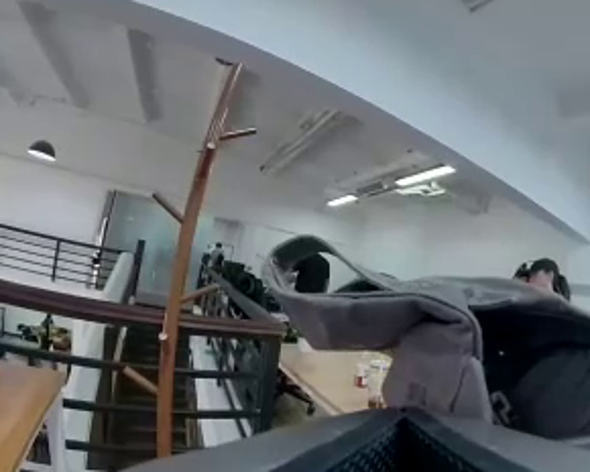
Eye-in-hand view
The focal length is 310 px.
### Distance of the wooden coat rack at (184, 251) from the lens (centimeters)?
69 cm

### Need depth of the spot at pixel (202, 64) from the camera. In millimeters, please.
3739 mm

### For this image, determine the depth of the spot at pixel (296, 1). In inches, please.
54 in

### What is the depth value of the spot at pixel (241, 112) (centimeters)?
475 cm

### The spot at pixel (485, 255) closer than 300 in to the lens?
yes

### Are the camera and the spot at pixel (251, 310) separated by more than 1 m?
yes

